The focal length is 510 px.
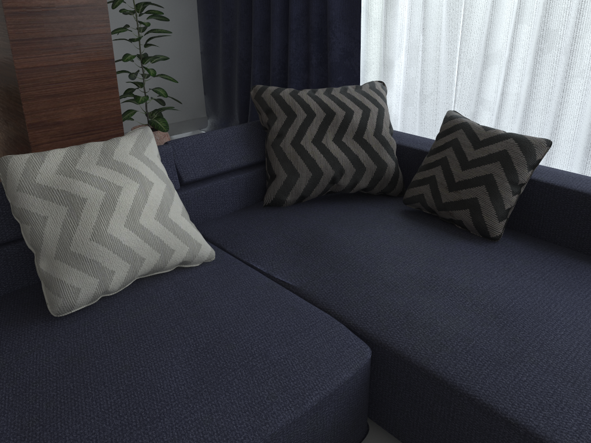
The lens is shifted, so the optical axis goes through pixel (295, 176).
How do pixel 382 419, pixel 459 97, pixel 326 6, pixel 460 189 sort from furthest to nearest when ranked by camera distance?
pixel 326 6, pixel 459 97, pixel 460 189, pixel 382 419

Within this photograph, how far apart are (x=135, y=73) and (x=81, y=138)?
3.16ft

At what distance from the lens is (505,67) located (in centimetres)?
237

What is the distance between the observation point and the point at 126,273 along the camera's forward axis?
140cm

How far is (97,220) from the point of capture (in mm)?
1373

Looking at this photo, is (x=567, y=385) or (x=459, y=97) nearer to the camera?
(x=567, y=385)

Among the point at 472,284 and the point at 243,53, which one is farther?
the point at 243,53

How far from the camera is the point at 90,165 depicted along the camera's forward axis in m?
1.44

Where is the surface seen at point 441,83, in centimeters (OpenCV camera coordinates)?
(76, -48, 265)

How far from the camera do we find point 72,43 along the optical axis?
2.37 m

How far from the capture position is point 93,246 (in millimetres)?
1349

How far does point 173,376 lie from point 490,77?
1988mm

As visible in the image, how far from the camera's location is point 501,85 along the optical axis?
2399 mm

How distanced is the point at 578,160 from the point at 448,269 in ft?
3.72

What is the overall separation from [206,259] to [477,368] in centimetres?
82

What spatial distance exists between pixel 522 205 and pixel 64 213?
1.48m

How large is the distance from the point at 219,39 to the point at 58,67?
5.50 feet

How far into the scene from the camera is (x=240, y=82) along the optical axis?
147 inches

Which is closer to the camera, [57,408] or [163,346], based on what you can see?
[57,408]

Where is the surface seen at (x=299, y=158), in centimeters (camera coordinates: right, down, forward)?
(2, -7, 193)

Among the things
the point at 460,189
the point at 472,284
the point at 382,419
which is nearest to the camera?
the point at 382,419

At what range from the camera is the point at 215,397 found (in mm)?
1081

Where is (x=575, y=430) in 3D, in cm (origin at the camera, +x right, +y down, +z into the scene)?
(55, 50, 100)
